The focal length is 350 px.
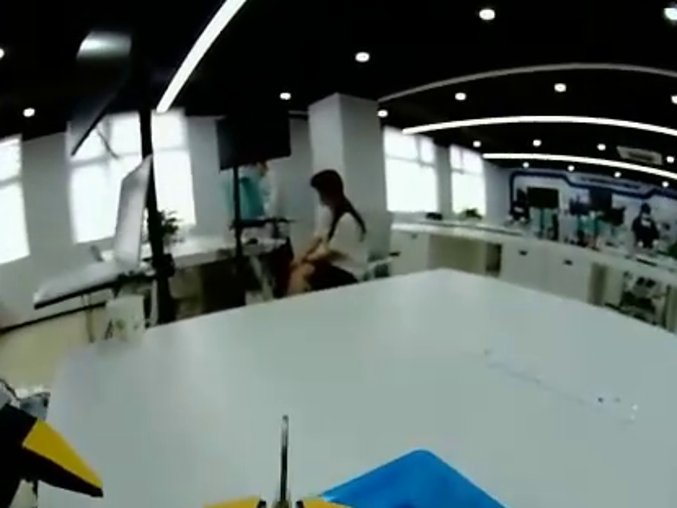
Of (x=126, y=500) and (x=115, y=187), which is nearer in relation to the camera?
(x=126, y=500)

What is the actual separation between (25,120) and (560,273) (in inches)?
218.28

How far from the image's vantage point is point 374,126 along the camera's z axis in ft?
14.171

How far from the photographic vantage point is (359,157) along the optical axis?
4208mm

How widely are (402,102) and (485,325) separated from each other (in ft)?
15.451

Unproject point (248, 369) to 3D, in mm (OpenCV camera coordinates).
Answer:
(-120, 155, 432)

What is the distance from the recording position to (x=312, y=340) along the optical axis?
53.8cm

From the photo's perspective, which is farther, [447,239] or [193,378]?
[447,239]

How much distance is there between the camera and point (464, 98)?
4279 millimetres

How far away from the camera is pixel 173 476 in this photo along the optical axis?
0.724 feet

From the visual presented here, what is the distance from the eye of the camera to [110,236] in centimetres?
341.4

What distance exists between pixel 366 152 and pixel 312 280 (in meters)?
2.603

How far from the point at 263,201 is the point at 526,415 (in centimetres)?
166.4

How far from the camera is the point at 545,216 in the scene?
4.767 m

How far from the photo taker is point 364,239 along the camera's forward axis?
7.395 ft

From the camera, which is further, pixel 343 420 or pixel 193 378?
pixel 193 378

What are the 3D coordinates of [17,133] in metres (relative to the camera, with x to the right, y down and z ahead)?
(-3.588, -1.784, 2.594)
